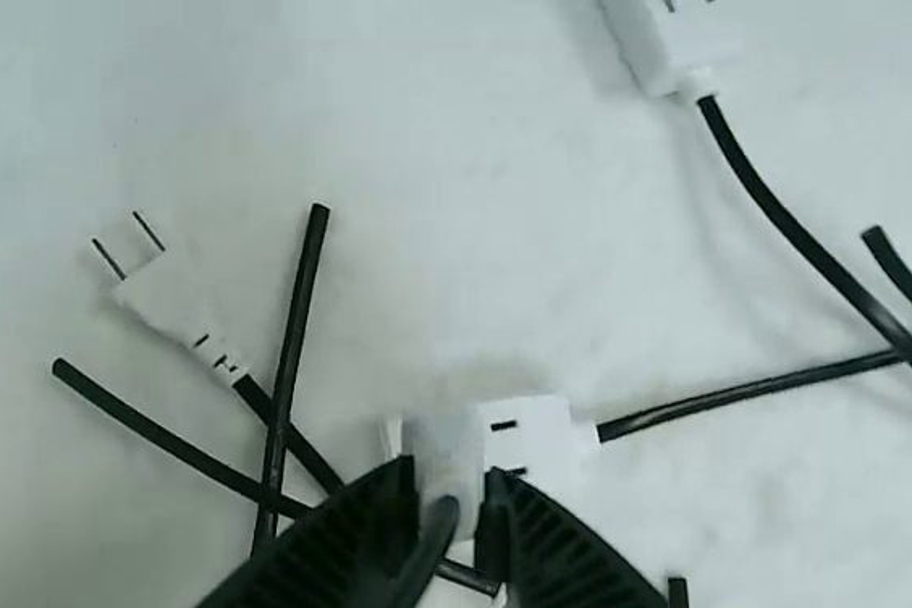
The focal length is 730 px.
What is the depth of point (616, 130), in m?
0.22
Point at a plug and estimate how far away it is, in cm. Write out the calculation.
Position in the image: (671, 41)
Opposite edges: (621, 50), (734, 50)
Span in the image = 734 − 621 = 113 px
Physical span ≈ 3.4 cm
Distance = focal length × physical span / span in the image = 730 × 3.4 / 113 = 22.0 cm
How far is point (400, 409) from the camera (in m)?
0.20
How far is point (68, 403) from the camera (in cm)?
18.9
